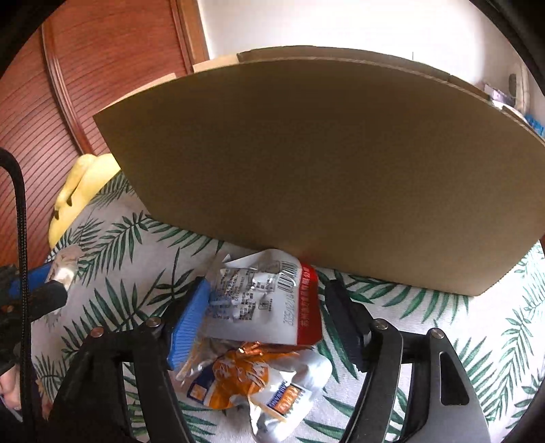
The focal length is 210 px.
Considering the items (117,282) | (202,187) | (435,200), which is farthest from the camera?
(117,282)

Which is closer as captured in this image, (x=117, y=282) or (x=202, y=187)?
(x=202, y=187)

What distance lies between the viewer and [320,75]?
47 millimetres

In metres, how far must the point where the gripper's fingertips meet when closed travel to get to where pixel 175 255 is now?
0.082

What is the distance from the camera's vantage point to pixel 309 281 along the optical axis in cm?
11.7

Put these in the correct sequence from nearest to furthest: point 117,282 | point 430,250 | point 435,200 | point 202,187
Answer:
point 435,200
point 430,250
point 202,187
point 117,282

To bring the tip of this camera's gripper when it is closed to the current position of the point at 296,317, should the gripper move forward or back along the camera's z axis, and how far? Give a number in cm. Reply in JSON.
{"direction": "back", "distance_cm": 3.6}

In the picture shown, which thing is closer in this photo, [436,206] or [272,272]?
[436,206]

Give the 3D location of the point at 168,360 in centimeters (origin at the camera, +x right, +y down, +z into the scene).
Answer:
(-3.5, 4.8, 5.8)

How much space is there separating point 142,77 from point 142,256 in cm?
91.5

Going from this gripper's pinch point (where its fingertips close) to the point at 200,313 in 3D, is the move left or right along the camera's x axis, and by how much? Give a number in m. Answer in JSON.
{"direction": "left", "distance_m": 0.034}

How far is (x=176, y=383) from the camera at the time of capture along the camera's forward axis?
8.2 cm

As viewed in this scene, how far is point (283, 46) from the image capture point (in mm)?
201

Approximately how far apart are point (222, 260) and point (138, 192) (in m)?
0.096

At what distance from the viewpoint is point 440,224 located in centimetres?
6.9

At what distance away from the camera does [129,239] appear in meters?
0.179

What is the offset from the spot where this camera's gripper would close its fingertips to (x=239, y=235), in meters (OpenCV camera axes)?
(-0.020, -0.030, 0.014)

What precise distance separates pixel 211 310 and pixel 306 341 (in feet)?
0.175

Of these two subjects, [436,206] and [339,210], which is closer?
[436,206]

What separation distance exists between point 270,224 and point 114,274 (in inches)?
6.04

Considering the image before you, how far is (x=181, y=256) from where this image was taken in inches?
6.20

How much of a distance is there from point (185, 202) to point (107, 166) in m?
0.557

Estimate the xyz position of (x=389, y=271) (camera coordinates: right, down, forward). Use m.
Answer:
(0.075, 0.028, 0.111)

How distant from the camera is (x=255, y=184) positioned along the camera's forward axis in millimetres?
96

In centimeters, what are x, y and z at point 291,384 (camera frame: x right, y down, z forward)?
(1.3, 8.3, 8.6)

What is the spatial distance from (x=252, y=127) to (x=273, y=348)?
0.096 m

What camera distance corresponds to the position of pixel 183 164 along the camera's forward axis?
10.3 centimetres
